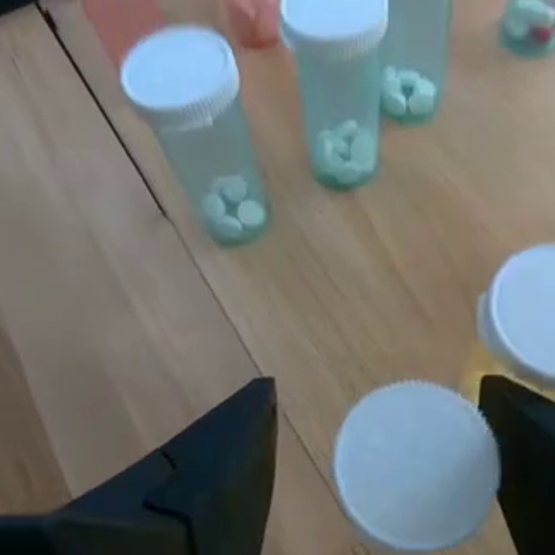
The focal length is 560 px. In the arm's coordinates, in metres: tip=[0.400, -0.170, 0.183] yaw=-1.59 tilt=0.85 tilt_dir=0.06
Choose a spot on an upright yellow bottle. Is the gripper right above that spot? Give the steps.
Upright yellow bottle: at (421, 466)
Where the gripper would land: (383, 516)
Gap right in the picture ~ 0.004 m
Gap up in the picture ~ -0.018 m (measured in the arm's xy plane; from this camera angle, the point appears above the landing spot)
Picture right, in the arm's axes = (cos(yaw), sin(yaw)) = (cos(-1.59), sin(-1.59)) = (-0.019, -1.000)
Picture up, in the arm's axes = (-sin(yaw), cos(yaw)) = (1.000, -0.019)
Move = gap right * picture right + gap up * picture up = 0.004 * (-0.019, -1.000) + (-0.018) * (1.000, -0.019) = (-0.018, -0.004) m
Target = tip + move = (0.400, -0.170) + (-0.018, -0.004) = (0.382, -0.174) m
Distance to move = sqrt((-0.018)**2 + (-0.004)**2) = 0.018 m
Lined up (within 0.02 m)? 0.018 < 0.02, so yes
